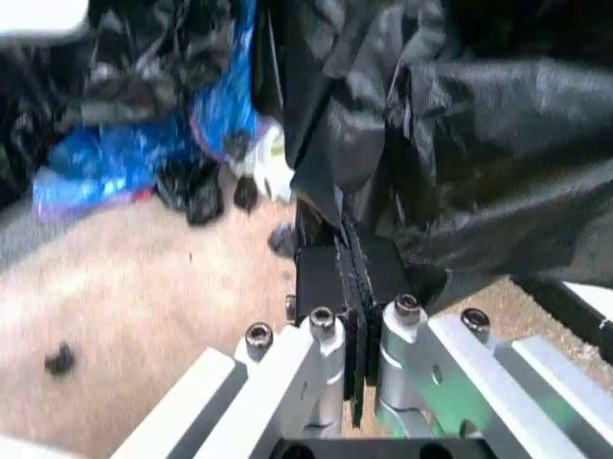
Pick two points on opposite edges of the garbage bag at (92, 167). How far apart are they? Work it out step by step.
True span ≈ 33.1 cm
Edges: (33, 183), (192, 141)
Span in the image = √((192 − 33)² + (183 − 141)²) = 164 px
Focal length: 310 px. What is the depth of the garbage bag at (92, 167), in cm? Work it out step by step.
Depth = focal length × true span / span in the image = 310 × 33.1 / 164 = 62.6 cm
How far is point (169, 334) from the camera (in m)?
0.514
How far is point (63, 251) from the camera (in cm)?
60.9
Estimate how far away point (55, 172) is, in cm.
63.8
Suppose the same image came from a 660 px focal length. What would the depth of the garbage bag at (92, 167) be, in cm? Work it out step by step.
Depth = focal length × true span / span in the image = 660 × 33.1 / 164 = 133.2 cm
